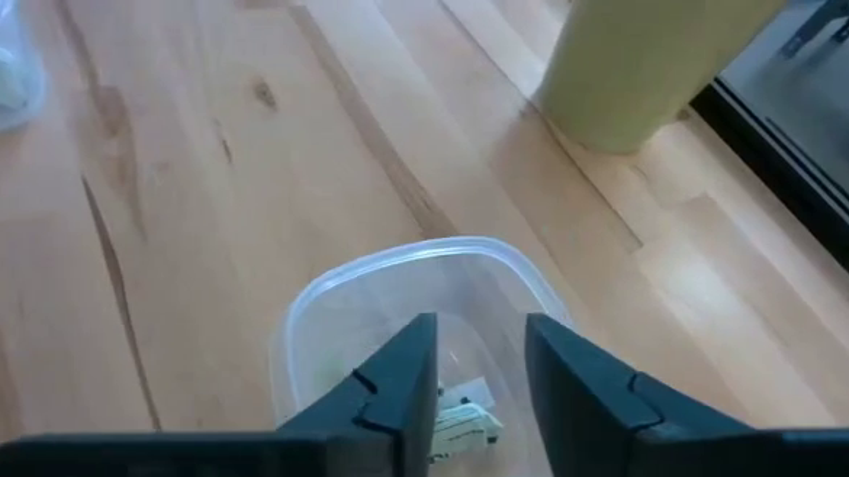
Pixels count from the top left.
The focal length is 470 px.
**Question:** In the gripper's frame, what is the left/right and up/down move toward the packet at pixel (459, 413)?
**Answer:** Move 6mm to the left and 58mm down.

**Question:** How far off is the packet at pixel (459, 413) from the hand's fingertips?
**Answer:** My estimate: 74mm.

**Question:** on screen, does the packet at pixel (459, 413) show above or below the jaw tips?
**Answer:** The packet at pixel (459, 413) appears below the jaw tips in the photo.

